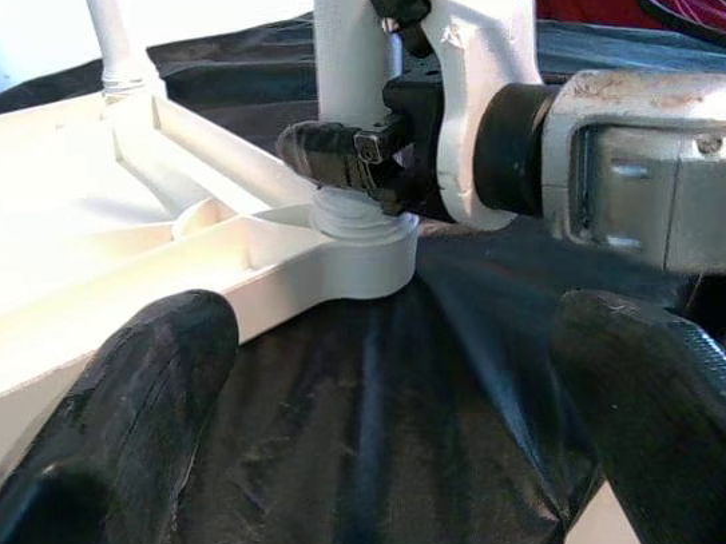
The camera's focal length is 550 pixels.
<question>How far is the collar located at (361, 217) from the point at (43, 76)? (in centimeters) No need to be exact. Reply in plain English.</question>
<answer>Around 47 cm.</answer>
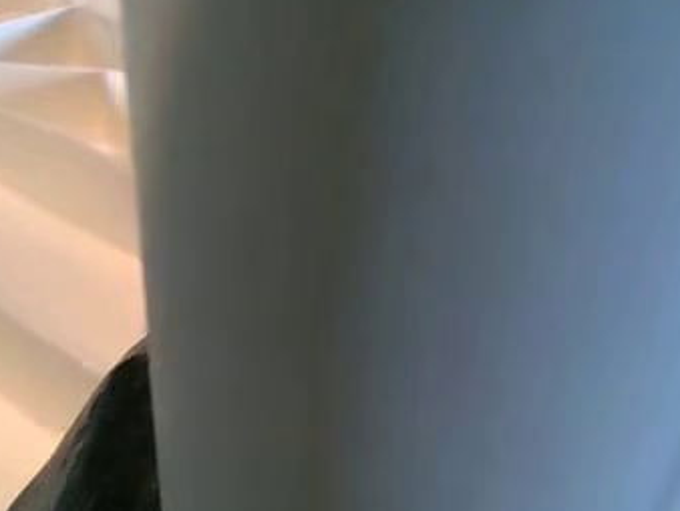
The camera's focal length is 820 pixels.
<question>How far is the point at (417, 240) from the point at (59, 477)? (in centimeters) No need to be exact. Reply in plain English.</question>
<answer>Around 4 cm.</answer>
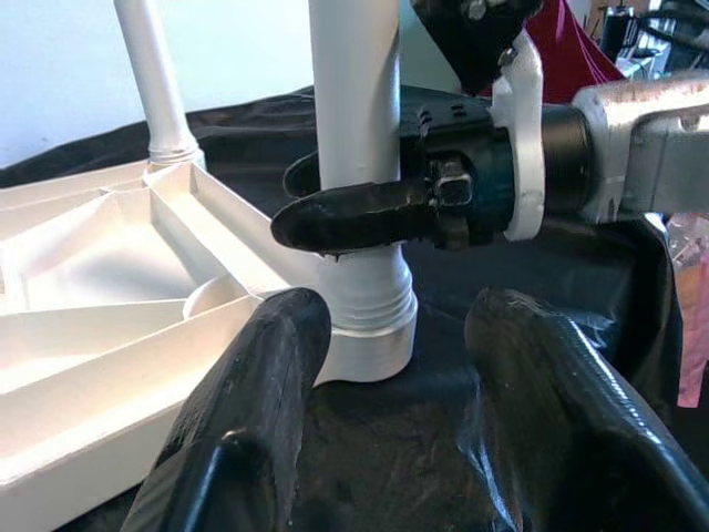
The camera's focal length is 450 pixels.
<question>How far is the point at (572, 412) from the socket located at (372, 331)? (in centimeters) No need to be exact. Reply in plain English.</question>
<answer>Around 15 cm.</answer>
